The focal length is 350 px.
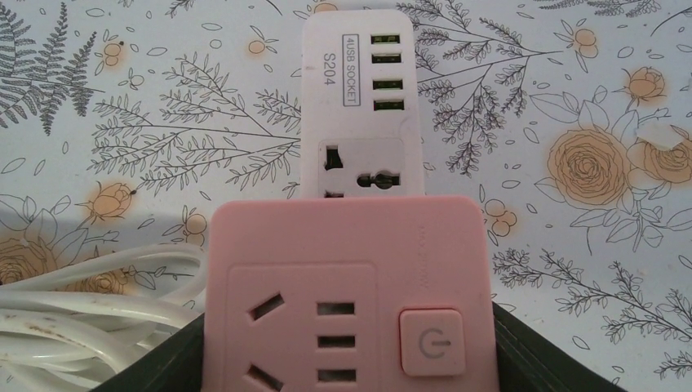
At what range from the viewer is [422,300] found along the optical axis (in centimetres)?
7.0

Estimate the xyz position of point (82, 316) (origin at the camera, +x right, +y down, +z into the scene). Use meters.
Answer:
(-0.094, 0.042, 0.123)

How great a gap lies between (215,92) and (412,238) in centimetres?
15.0

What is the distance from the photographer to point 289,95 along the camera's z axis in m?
0.18

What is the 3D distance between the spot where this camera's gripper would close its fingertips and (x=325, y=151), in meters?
0.07

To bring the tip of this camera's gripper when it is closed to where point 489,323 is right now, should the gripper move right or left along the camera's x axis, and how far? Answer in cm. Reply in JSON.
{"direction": "right", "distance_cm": 2.7}

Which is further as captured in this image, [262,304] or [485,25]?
[485,25]

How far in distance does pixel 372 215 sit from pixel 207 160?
12.6 centimetres

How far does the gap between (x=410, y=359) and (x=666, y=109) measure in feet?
0.65

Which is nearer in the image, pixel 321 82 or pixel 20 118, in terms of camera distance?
pixel 321 82

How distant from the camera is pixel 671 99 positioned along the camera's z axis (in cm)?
17.6

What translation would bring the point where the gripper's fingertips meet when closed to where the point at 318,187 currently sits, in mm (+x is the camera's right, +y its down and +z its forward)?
(-13, -39, 43)

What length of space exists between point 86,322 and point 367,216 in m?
0.11

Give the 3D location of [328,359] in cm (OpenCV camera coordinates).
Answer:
(-0.4, 3.2, 6.9)

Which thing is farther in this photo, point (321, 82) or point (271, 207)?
point (321, 82)

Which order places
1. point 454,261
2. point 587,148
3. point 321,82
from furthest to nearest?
point 587,148 → point 321,82 → point 454,261

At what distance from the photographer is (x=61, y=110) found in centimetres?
18.0

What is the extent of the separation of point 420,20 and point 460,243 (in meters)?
0.16

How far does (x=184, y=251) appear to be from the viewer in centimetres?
15.8

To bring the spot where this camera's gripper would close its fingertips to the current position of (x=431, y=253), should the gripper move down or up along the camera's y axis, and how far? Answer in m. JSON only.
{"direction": "up", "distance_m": 0.023}

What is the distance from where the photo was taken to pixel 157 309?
12.4 centimetres

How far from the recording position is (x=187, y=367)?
68 mm

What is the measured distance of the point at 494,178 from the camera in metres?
0.17

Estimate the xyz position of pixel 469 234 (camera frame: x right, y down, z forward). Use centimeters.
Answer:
(2.5, 0.7, 7.3)

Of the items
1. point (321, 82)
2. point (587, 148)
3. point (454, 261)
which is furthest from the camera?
point (587, 148)

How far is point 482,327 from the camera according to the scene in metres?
0.07

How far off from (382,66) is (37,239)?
18.1cm
